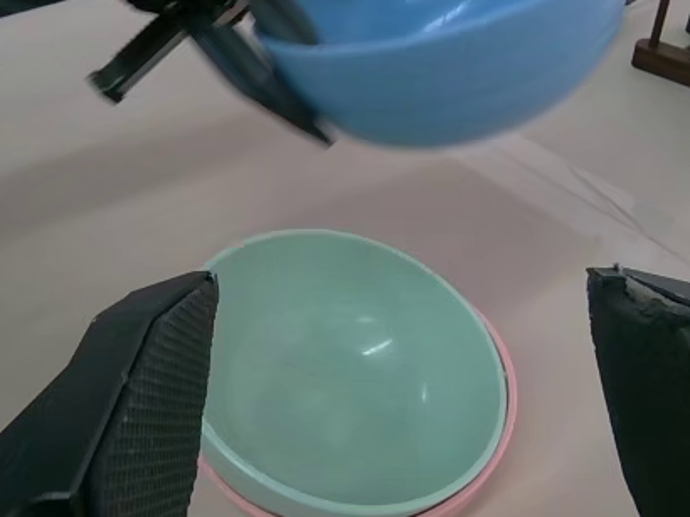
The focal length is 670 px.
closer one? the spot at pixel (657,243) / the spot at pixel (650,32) the spot at pixel (657,243)
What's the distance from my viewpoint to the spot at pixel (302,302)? 302 mm
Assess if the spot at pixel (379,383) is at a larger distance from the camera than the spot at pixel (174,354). yep
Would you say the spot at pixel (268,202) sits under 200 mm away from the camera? nope
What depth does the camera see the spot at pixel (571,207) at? 424 mm
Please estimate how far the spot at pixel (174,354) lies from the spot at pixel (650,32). 653 mm
